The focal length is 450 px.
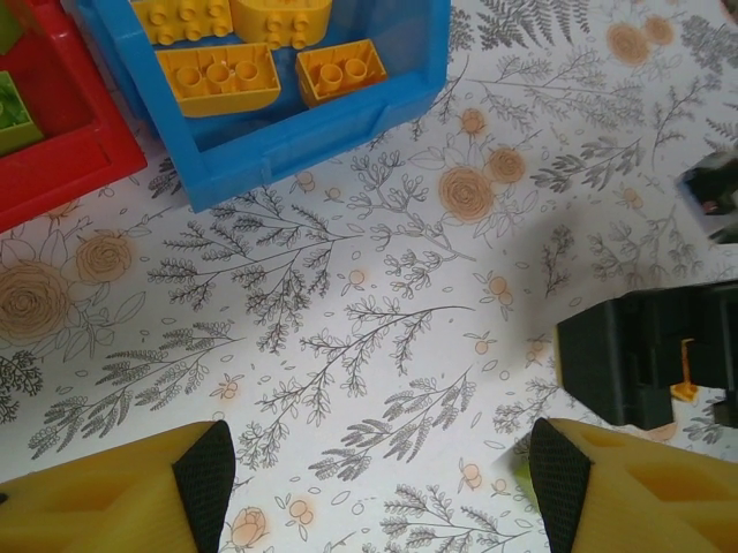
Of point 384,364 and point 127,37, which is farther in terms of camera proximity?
point 384,364

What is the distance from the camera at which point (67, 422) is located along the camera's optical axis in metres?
0.219

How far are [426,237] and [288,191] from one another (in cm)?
9.0

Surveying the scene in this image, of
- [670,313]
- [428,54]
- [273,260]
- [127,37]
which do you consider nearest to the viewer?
[127,37]

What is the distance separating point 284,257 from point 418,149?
0.117m

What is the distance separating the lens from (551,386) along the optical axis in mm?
286

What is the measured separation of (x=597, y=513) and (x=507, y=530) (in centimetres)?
22.7

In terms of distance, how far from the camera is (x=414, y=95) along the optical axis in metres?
0.244

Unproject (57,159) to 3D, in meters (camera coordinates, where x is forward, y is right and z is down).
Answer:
(0.206, -0.147, -0.055)

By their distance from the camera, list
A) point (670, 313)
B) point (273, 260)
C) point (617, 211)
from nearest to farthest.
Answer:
1. point (670, 313)
2. point (273, 260)
3. point (617, 211)

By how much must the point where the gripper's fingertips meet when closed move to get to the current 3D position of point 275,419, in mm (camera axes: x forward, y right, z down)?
(149, -55, 43)

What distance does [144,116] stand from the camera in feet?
0.729

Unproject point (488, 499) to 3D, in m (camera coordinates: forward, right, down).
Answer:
(0.261, 0.067, 0.130)

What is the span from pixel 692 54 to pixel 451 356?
355mm

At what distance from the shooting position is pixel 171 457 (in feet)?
0.242

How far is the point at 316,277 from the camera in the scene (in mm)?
266

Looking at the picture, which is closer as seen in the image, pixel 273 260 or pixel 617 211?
pixel 273 260

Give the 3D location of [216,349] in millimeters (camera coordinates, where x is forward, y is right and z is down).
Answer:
(243, -85, 39)

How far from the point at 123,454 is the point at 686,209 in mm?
406

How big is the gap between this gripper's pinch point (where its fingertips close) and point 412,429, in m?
0.175

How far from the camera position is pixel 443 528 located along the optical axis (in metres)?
0.251

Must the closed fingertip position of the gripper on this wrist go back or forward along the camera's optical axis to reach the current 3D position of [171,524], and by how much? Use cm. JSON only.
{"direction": "back", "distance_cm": 2.6}

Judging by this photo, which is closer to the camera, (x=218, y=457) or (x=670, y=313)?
(x=218, y=457)

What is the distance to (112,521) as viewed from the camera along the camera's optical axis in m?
0.057

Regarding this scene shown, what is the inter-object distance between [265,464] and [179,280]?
110mm

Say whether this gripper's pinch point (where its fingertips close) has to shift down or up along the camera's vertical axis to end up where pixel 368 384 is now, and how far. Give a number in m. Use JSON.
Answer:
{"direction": "down", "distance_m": 0.027}

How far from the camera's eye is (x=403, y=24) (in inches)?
9.48
